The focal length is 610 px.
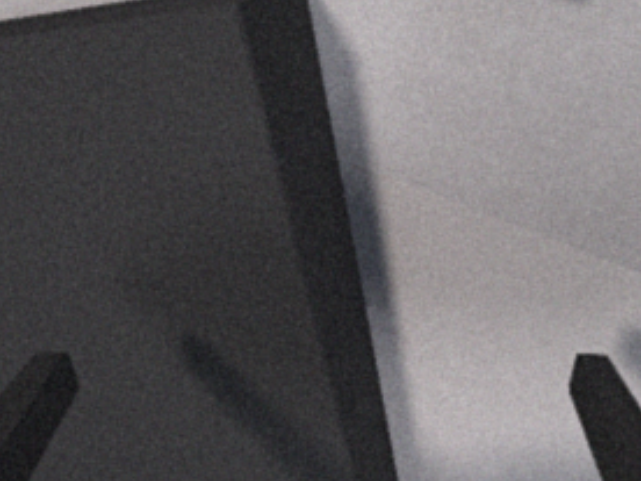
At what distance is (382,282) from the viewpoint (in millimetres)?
184

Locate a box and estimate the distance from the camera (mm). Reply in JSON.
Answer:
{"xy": [82, 242], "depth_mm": 156}

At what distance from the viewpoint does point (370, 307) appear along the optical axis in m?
0.190

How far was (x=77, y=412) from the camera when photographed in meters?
0.194

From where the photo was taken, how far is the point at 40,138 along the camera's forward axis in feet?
0.472
